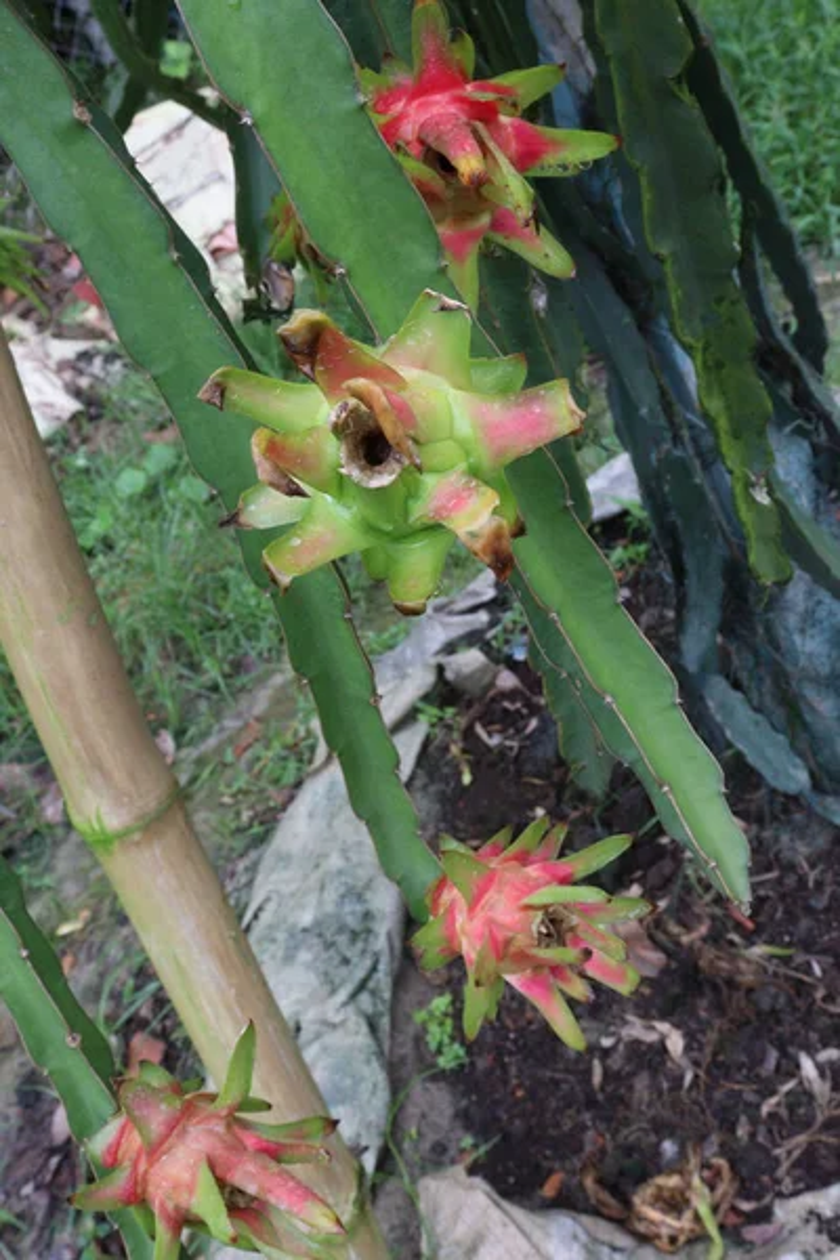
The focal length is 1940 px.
How wide is the dragon fruit plant @ (389, 450) from the gripper's point of view? (Unit: m) Answer: That'd be about 0.130m.
